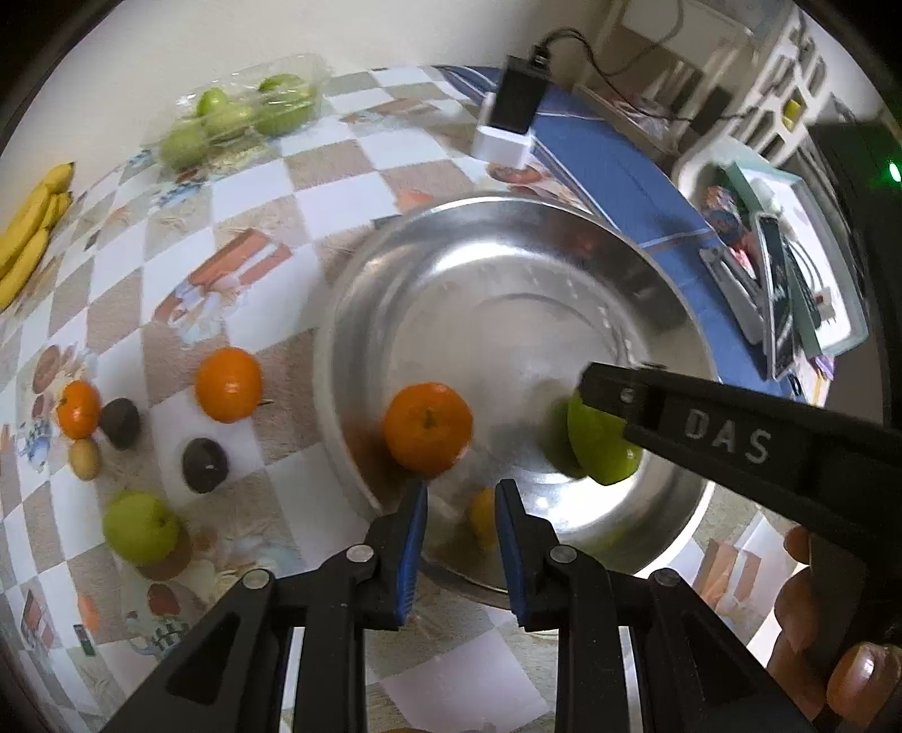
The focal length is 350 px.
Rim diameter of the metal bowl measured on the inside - 0.215 m
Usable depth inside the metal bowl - 0.032 m
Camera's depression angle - 66°
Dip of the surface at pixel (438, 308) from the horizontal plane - 4°
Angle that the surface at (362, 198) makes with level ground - 0°
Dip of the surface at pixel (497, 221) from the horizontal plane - 56°
